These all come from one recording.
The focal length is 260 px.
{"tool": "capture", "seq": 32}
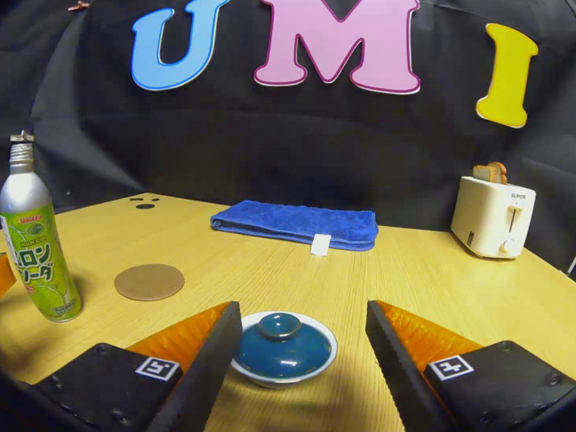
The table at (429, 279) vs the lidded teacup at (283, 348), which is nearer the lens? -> lidded teacup
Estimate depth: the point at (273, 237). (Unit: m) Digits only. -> 0.53
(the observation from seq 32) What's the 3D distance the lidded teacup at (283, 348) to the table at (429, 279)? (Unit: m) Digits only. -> 0.32
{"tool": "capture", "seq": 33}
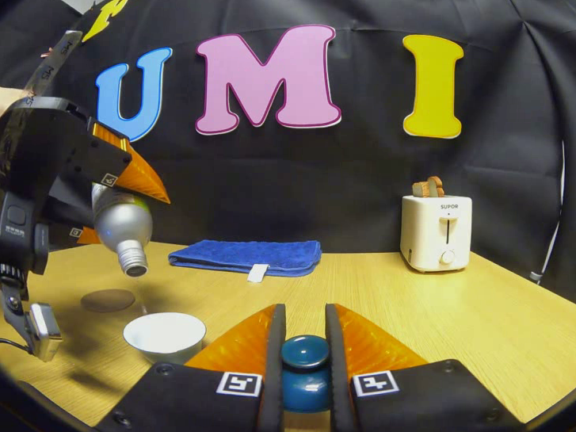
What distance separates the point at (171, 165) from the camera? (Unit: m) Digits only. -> 0.70
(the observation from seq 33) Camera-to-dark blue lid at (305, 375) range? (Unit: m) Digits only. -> 0.09
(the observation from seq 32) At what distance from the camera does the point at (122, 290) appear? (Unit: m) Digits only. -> 0.27
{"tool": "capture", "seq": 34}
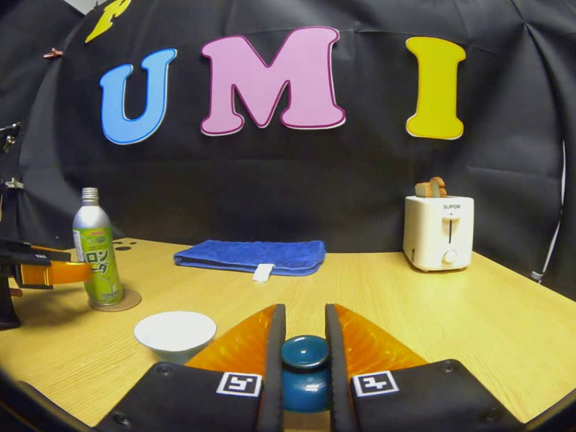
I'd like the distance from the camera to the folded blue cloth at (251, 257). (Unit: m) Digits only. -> 0.62
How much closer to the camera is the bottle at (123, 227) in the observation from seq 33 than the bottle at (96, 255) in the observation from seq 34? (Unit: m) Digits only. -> 0.07
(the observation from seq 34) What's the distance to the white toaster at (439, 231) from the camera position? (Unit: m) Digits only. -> 0.43
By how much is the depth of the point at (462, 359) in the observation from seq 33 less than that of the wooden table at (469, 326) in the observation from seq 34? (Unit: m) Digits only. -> 0.06
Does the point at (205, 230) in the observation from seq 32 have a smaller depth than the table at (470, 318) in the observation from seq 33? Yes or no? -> no
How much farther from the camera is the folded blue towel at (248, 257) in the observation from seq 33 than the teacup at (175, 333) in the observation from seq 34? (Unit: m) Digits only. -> 0.40
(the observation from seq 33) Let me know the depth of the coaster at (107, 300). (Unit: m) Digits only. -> 0.34
